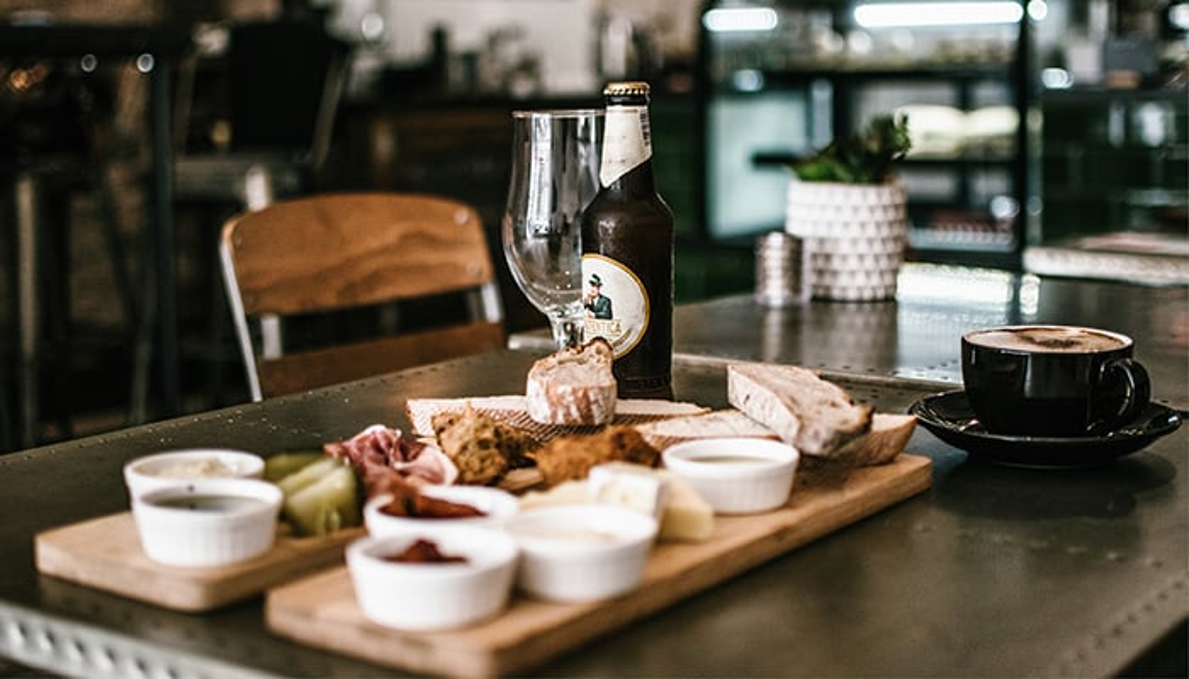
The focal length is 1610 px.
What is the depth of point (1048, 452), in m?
1.312
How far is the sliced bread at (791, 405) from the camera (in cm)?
120.7
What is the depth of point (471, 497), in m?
0.978
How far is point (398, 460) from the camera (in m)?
1.147
